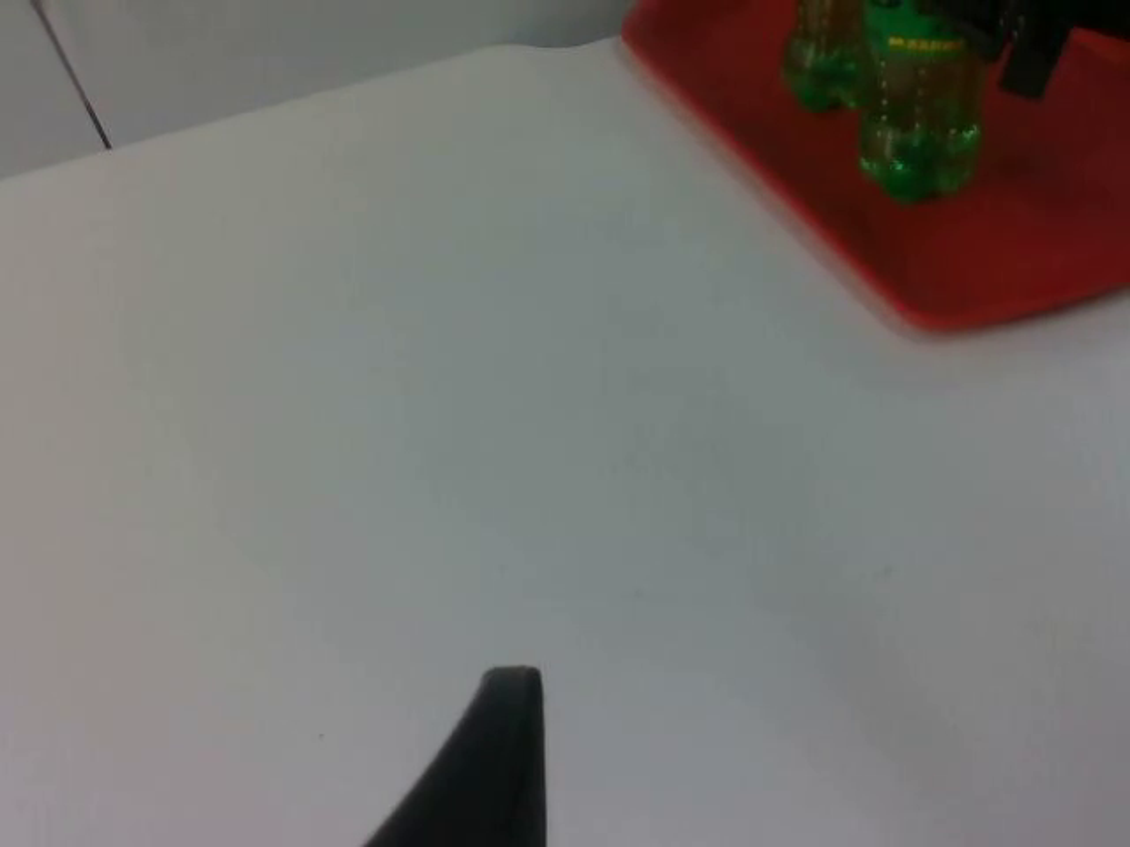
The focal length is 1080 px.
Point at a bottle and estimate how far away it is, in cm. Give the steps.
Position in the image: (920, 87)
Opposite edges: (862, 100), (980, 100)
Apparent size = 980 - 862 = 118 px
Physical size ≈ 6.1 cm
Distance = focal length * physical size / apparent size = 1080 * 6.1 / 118 = 55.8 cm
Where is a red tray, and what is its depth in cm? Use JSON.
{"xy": [1033, 239], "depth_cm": 56.7}
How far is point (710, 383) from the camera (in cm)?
52.5
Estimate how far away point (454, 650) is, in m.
0.443
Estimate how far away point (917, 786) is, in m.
0.391
